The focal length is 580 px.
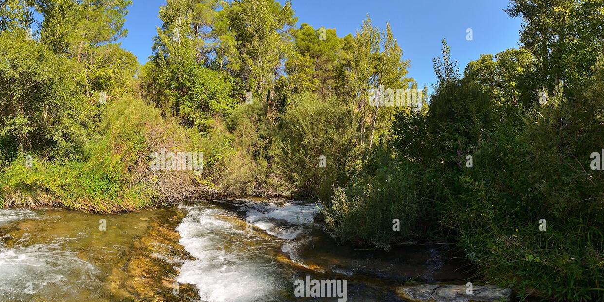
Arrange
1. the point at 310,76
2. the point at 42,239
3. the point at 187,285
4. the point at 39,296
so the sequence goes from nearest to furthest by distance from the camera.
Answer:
the point at 39,296 < the point at 187,285 < the point at 42,239 < the point at 310,76

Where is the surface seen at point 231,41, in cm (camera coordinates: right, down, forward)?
(-496, -733, 3899)

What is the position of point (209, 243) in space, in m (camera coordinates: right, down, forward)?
(-2.40, 2.32, 14.39)

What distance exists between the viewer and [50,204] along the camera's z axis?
60.7 feet

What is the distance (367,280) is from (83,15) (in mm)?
29122

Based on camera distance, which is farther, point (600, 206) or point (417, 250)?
point (417, 250)

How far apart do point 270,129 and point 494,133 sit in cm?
1789

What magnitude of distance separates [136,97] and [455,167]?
15.6 metres

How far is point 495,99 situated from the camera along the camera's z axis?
17852mm

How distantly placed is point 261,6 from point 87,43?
1141 cm

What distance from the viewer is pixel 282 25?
46.9 meters

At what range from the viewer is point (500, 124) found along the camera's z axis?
13.6 m

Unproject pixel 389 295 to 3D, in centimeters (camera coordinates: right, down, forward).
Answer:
(137, 248, 1045)

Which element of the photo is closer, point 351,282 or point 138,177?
point 351,282

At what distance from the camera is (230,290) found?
10377 millimetres

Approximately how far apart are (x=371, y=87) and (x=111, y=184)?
27126 millimetres

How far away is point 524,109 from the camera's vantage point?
54.7 ft

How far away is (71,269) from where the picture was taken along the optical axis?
1079 centimetres

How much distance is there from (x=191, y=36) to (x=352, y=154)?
65.3ft

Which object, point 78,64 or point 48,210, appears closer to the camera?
point 48,210

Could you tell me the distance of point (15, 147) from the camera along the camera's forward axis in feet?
63.1

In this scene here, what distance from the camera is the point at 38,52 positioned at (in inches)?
760

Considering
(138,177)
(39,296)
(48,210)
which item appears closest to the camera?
(39,296)
